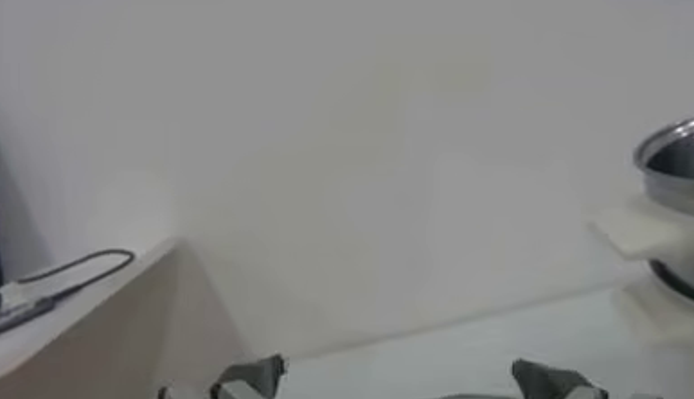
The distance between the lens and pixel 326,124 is 71.5 centimeters.
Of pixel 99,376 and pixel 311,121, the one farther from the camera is pixel 99,376.
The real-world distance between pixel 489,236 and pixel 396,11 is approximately 28.4 centimeters.
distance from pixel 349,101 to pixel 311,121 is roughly 5.2 centimeters
